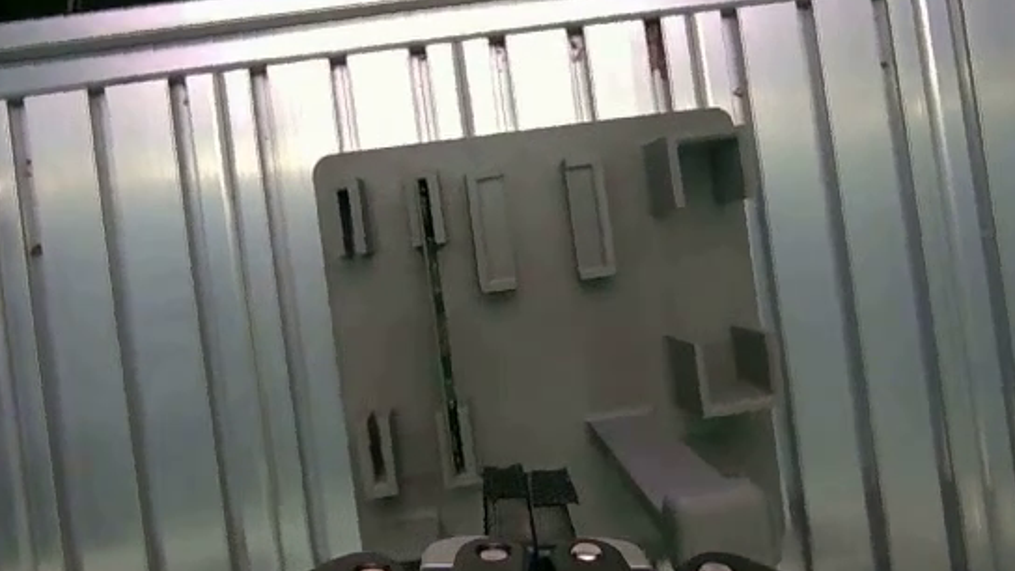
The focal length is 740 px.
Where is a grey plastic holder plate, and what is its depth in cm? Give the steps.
Location: (612, 355)
Opposite edges: (341, 379), (759, 332)
Span in the image = sqrt((759 - 341)^2 + (379 - 332)^2) = 421 px
Actual span: about 19.8 cm
Distance = focal length * actual span / span in the image = 740 * 19.8 / 421 = 34.8 cm
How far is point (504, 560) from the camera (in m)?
0.11
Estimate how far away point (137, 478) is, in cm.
35.8
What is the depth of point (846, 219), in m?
0.37
